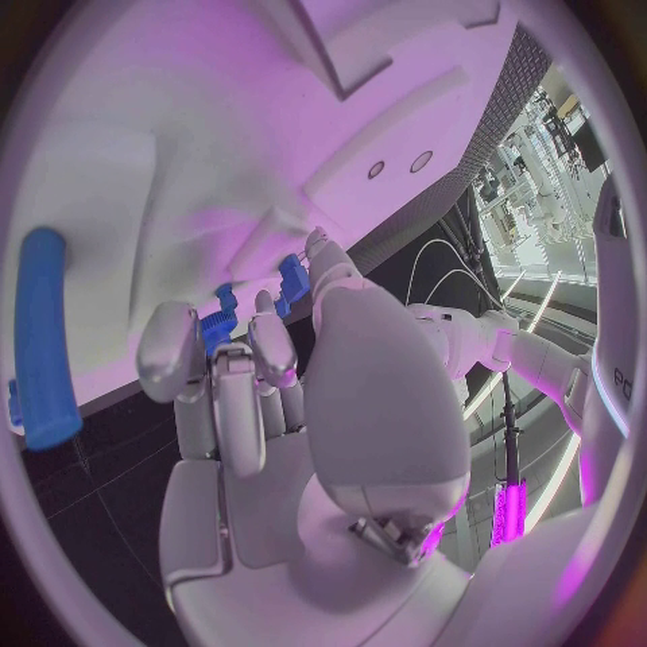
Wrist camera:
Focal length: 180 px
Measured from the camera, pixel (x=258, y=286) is 0.173 m away.
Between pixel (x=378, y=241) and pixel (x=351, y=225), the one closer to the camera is pixel (x=351, y=225).
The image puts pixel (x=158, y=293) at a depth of 0.079 m.
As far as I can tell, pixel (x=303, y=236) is 0.129 m from the camera.
